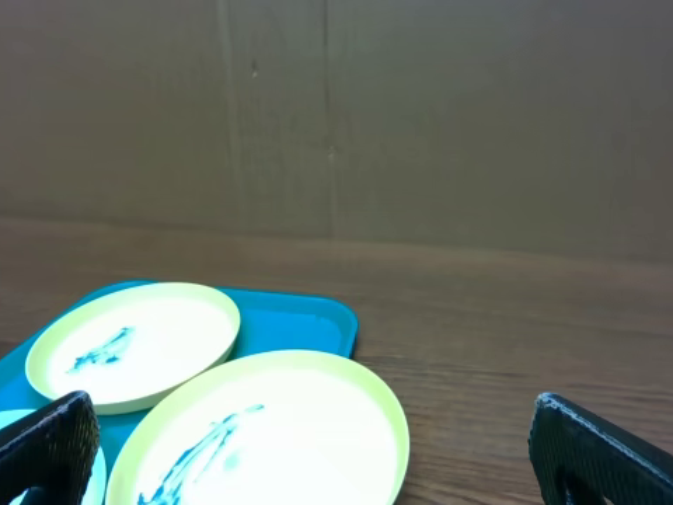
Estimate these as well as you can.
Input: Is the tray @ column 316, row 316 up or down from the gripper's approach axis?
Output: Down
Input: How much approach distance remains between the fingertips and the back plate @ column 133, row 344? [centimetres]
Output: 27.9 cm
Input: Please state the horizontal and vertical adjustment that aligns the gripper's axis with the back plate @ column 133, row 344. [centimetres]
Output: Left by 16.9 cm / down by 18.6 cm
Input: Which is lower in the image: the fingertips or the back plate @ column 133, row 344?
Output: The fingertips
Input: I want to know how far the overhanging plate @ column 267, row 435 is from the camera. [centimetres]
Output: 31.7 cm
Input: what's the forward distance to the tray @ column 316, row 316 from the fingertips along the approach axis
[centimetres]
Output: 32.1 cm
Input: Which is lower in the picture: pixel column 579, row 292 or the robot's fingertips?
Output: The robot's fingertips
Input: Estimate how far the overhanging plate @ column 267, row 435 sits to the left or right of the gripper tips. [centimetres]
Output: Left by 3.2 cm
